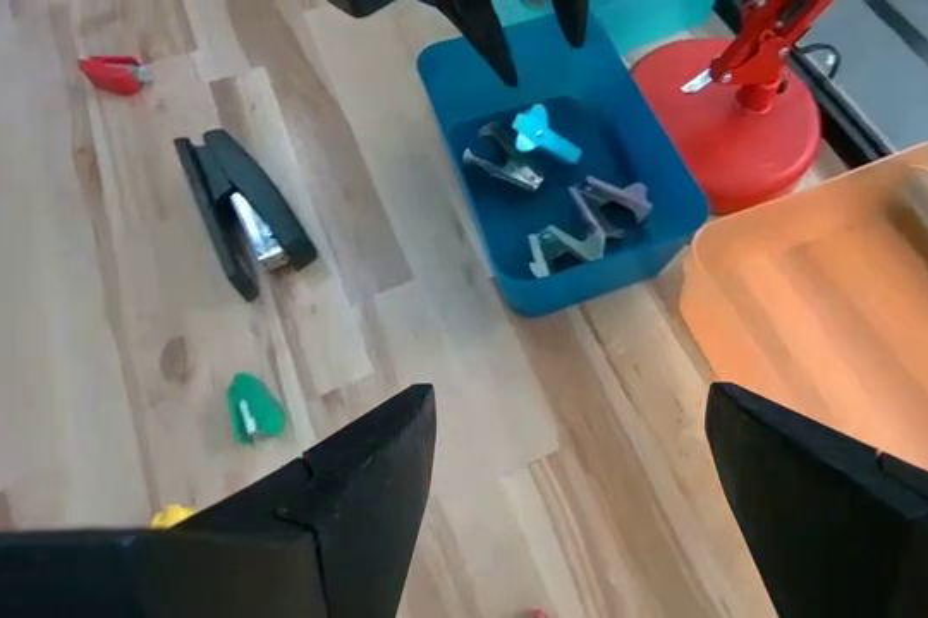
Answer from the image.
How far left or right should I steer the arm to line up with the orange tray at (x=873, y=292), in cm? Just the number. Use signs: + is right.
+21.4

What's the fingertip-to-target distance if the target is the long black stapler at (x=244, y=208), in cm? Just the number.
32.7

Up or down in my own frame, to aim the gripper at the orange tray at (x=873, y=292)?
down

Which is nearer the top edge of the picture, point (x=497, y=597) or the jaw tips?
The jaw tips.

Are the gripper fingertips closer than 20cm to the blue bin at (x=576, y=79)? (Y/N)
N.

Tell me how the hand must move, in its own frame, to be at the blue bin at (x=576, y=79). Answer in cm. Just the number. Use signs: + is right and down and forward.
+2.5, -7.1, +35.5

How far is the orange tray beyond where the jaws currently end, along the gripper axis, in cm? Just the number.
24.6

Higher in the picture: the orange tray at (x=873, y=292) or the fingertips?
The orange tray at (x=873, y=292).

